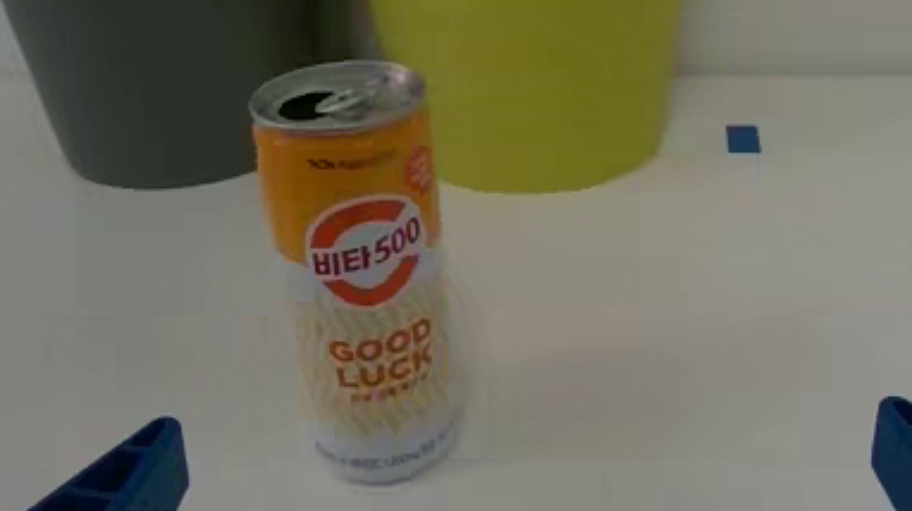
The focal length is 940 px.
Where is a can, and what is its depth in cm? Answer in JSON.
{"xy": [361, 271], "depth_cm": 27.3}
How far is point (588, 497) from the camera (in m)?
0.307
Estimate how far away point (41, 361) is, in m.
0.381
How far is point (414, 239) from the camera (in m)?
0.280
